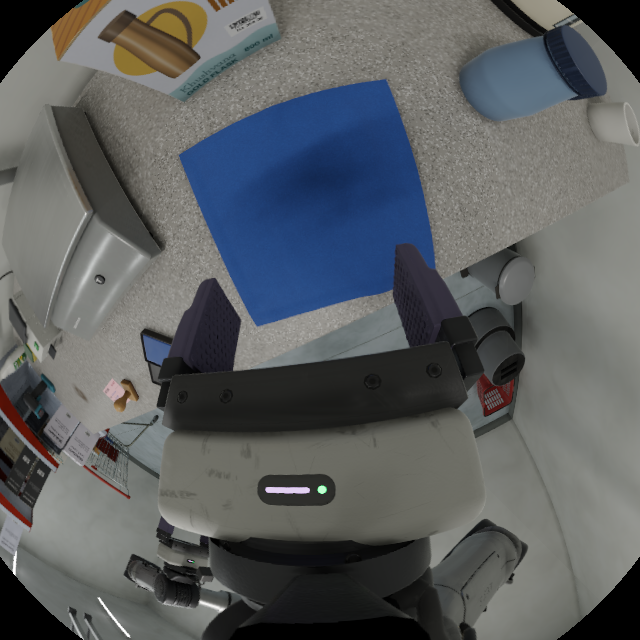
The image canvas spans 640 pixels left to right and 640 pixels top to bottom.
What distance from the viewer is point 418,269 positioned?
0.096 metres

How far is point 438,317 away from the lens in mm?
79

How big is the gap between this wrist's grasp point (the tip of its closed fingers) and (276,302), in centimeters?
19.6

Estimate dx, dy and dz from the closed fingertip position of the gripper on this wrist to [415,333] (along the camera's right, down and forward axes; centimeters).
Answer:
(4.9, 2.5, -2.8)

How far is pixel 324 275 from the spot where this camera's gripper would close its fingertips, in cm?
17.3

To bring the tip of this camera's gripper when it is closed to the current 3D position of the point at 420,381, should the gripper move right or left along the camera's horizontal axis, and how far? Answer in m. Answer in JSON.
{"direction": "right", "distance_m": 0.034}

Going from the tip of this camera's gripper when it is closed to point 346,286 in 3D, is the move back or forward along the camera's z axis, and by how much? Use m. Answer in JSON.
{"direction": "forward", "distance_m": 0.175}

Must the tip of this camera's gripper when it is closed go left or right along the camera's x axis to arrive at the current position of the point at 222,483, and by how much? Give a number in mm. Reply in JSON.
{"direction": "left", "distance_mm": 19}

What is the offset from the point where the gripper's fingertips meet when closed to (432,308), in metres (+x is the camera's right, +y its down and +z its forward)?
(0.048, 0.015, -0.047)

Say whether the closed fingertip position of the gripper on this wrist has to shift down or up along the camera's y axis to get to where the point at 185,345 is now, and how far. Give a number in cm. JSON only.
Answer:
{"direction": "down", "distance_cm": 3.0}

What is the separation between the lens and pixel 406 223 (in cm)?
26.0

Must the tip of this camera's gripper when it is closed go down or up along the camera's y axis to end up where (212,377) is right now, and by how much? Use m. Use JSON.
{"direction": "down", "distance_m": 0.038}

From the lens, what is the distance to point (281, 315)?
328 millimetres

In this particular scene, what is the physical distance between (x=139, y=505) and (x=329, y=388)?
5336 millimetres

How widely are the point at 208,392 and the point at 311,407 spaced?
34 millimetres

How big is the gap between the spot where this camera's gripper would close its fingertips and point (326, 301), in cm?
18.6

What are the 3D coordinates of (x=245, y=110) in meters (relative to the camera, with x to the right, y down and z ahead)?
(-0.086, -0.242, 0.193)

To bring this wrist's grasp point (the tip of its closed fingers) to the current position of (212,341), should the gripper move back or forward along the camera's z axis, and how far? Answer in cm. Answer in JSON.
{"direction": "back", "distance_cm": 2.1}

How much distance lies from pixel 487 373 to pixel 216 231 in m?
1.491

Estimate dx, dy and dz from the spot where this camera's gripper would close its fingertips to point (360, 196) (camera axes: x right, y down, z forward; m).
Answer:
(0.053, -0.122, 0.116)
